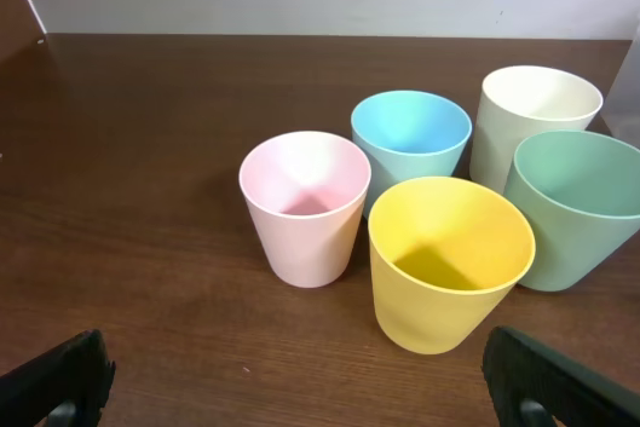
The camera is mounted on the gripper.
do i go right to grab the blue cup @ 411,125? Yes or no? Yes.
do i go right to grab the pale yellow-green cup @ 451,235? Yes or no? Yes.
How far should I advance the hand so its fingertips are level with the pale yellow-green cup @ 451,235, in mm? 131 millimetres.
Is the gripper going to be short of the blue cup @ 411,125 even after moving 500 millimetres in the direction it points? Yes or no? No.
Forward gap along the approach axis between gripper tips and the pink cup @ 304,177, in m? 0.181 metres.
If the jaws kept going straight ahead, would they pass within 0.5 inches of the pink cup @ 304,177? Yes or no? No.
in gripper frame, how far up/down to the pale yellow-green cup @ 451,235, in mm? 43 millimetres down.
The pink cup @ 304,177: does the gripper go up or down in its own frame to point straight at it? Down.
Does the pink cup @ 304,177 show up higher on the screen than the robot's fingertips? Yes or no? Yes.
